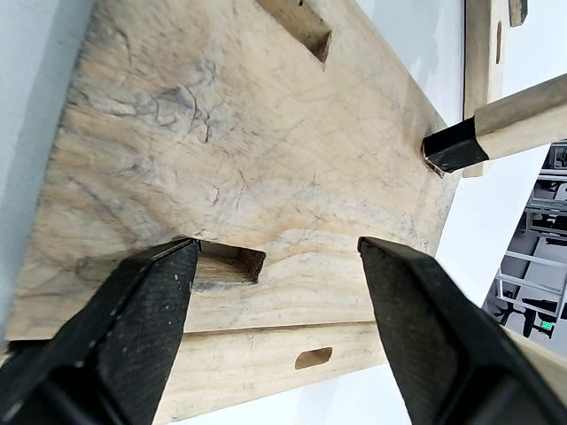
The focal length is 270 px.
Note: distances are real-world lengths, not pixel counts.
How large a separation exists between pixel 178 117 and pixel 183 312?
5.9 centimetres

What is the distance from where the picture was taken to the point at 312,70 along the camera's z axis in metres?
0.102

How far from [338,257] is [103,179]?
4.11 inches

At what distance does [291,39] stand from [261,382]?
0.462ft

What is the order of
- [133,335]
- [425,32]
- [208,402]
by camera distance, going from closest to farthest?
[133,335] < [208,402] < [425,32]

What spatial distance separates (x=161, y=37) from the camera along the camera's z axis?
7.1cm

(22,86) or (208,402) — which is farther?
(208,402)

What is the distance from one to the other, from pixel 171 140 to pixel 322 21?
74mm

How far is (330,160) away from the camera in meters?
0.117

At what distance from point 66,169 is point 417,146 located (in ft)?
0.573

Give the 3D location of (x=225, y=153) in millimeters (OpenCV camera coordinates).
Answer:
(-18, -25, 89)

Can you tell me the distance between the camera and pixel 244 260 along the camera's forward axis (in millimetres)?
114

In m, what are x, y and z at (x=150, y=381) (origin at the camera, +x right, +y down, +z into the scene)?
(-0.032, 0.037, 0.066)

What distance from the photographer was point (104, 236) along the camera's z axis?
75 mm

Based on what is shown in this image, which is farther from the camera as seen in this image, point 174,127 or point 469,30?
point 469,30

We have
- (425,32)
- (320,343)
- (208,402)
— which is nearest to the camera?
(208,402)

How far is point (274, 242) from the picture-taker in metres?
0.110

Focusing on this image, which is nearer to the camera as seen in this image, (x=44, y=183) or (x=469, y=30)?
(x=44, y=183)

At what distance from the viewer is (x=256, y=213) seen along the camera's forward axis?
0.101 m

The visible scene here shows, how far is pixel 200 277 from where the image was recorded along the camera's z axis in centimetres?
9.7

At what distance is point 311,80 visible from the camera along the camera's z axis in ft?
0.336

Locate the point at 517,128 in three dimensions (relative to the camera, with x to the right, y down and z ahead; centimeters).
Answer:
(12.9, -5.5, 14.5)

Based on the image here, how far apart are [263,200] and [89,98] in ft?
0.190
